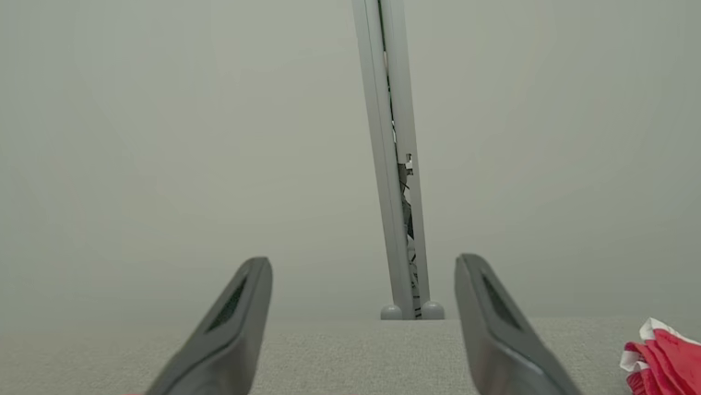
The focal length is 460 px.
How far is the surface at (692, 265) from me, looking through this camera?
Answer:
approx. 66.2 cm
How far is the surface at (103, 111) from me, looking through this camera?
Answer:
approx. 79.3 cm
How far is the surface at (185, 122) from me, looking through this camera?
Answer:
approx. 77.2 cm
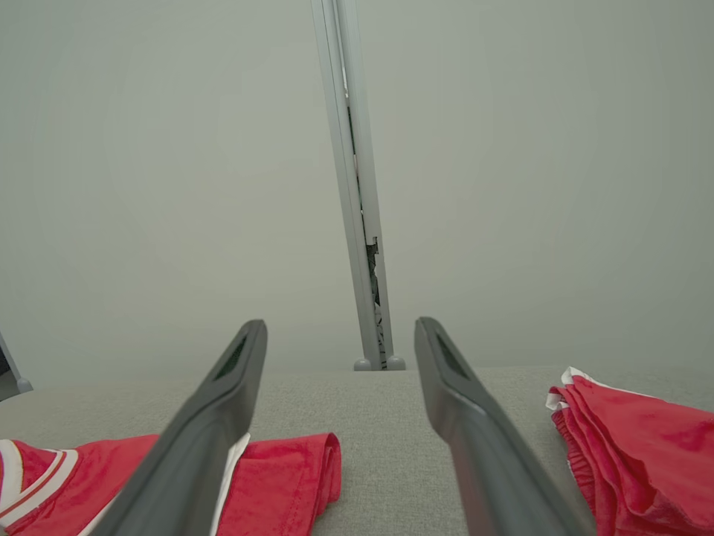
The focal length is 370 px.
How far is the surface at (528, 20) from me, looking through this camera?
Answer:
approx. 61.4 cm
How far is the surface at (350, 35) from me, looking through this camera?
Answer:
approx. 65.6 cm
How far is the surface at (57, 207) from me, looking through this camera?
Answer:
approx. 77.8 cm
